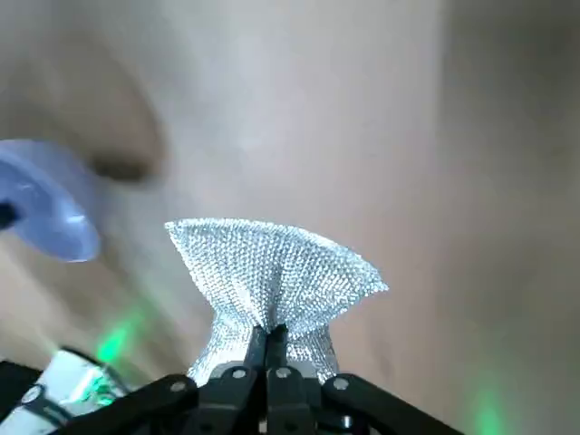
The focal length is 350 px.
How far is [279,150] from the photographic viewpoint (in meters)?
0.31

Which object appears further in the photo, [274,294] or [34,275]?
[34,275]

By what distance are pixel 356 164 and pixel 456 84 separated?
9.4 centimetres

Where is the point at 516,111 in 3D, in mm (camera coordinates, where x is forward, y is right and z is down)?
(228, 148, -70)

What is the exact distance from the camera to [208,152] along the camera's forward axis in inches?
13.36

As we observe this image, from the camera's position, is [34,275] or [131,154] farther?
[34,275]

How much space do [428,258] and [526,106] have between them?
0.521 ft

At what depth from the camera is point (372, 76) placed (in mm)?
243

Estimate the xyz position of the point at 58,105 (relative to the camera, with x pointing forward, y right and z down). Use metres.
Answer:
(0.365, -0.244, -0.119)

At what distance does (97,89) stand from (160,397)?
12.94 inches

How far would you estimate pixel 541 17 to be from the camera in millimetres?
193

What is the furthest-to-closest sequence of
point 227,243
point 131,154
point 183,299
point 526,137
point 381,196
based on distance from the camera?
point 183,299, point 131,154, point 381,196, point 526,137, point 227,243

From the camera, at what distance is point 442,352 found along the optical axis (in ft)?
1.41

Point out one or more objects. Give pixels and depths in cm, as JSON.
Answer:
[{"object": "cloth", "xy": [272, 272], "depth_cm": 14.4}]

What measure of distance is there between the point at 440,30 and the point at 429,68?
0.02 meters

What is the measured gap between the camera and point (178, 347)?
700mm

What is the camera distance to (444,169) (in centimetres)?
27.1

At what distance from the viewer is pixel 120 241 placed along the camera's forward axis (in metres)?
0.50
